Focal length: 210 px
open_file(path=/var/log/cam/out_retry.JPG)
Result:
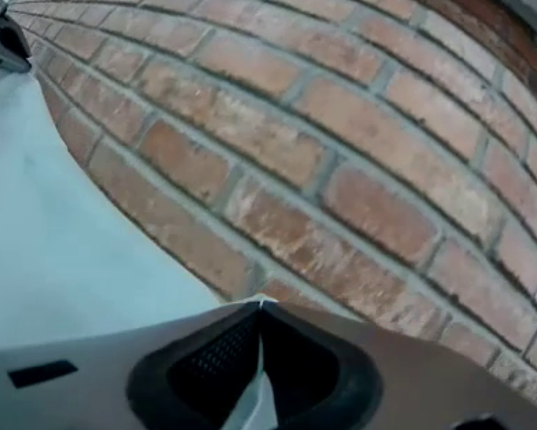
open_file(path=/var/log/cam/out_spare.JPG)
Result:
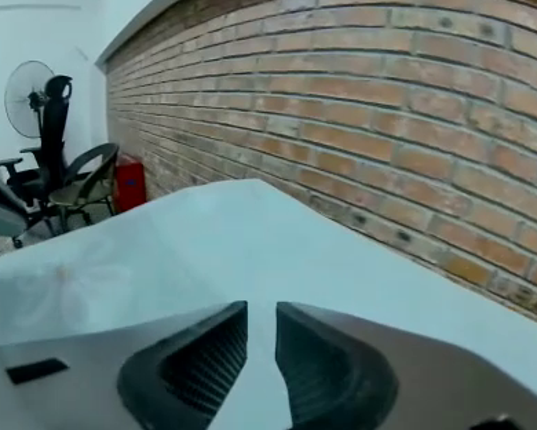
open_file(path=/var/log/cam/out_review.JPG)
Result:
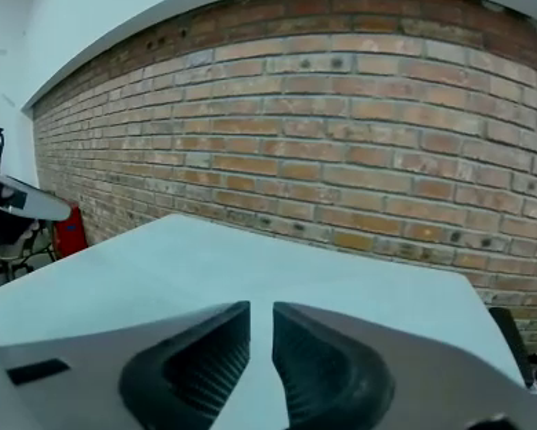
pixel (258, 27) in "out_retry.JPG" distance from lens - 0.172 metres
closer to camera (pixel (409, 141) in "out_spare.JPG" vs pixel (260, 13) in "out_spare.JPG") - pixel (409, 141) in "out_spare.JPG"
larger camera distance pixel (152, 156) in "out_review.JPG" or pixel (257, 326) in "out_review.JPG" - pixel (152, 156) in "out_review.JPG"
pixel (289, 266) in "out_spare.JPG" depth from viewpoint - 0.288 metres
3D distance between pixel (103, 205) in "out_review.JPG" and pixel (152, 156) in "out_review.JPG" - 0.579 metres
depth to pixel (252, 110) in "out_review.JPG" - 0.562 metres
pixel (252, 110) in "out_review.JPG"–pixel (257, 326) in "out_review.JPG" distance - 0.542 metres
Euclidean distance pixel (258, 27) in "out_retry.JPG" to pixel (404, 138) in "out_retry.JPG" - 0.187 metres
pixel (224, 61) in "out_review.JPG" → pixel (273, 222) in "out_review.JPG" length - 0.533 metres
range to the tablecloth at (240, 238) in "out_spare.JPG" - 0.329 metres
